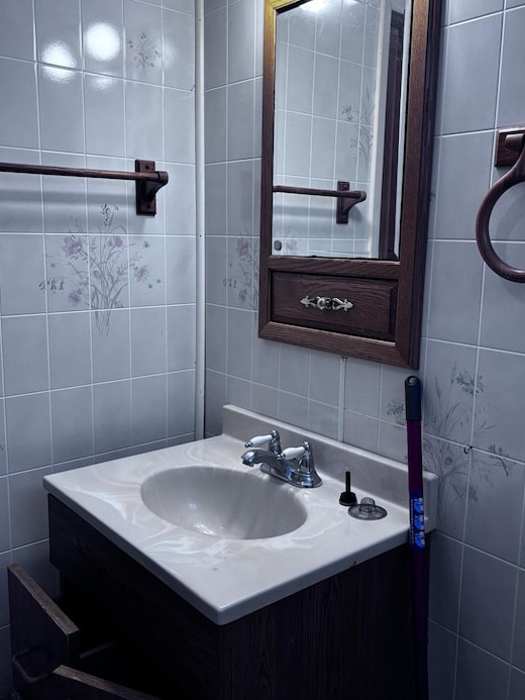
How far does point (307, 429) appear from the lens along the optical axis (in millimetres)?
1489

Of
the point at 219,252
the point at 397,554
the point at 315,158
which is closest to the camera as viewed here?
the point at 397,554

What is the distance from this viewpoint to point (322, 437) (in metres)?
1.44

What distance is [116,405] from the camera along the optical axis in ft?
5.46

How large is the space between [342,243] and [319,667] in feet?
2.71

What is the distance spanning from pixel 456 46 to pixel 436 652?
1.13 meters

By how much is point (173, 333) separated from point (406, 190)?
2.75 feet

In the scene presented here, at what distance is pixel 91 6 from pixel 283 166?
602 mm

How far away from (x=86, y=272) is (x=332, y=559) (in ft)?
3.07

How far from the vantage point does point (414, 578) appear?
3.62 feet

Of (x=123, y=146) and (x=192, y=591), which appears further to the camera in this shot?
(x=123, y=146)

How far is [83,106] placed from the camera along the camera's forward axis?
1.48 meters

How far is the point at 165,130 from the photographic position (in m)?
1.64

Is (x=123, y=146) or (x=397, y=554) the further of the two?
(x=123, y=146)

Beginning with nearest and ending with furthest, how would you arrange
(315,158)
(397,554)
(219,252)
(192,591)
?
(192,591) → (397,554) → (315,158) → (219,252)

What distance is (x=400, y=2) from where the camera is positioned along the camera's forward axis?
114cm

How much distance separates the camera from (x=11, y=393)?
1.47 m

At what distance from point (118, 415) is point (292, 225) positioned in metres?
0.69

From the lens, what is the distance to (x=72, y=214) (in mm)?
1507

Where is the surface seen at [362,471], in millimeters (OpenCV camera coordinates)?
(215, 259, 1319)

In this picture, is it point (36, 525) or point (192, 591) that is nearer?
point (192, 591)

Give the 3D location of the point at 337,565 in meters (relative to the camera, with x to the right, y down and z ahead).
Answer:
(0.13, 0.36, 1.05)

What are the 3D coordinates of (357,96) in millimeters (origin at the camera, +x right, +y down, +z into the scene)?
(197, -524, 1257)
